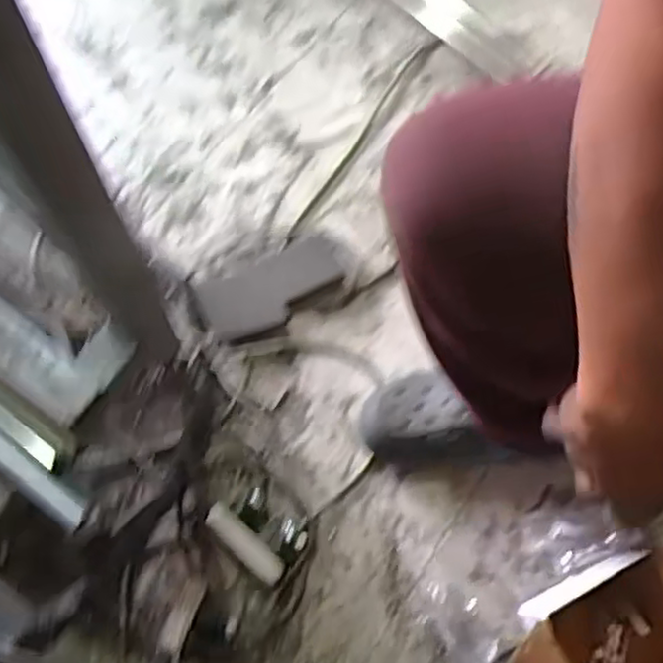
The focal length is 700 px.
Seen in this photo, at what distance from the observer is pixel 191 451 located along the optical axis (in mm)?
861

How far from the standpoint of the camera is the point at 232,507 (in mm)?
858

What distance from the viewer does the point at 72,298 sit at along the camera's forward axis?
2.848 feet

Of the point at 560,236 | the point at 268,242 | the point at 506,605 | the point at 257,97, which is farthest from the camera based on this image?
the point at 257,97

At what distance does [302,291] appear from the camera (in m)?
0.977

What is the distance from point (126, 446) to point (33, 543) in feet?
0.501

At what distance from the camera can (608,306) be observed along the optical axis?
38.2 cm

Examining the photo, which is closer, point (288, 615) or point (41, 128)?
point (41, 128)

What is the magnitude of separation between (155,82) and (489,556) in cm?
86.8

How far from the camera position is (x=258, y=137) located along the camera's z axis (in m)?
1.087

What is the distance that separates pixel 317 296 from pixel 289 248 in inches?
3.40

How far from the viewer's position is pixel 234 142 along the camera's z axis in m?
1.083

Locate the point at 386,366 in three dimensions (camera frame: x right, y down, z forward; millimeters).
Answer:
(75, 48, 949)

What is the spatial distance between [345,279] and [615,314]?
62.0cm

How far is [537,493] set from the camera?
0.879 m

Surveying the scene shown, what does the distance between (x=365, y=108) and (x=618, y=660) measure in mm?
846

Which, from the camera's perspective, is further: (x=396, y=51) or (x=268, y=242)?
(x=396, y=51)

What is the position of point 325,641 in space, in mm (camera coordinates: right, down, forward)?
(-8, 370, 834)

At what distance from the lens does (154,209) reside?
103.7cm

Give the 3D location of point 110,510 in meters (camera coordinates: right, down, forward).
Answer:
(-0.272, 0.220, 0.860)

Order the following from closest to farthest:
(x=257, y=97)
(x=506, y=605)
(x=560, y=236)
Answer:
(x=560, y=236)
(x=506, y=605)
(x=257, y=97)

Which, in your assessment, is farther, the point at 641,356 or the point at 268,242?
the point at 268,242

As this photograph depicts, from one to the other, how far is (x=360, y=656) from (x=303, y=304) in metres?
0.449
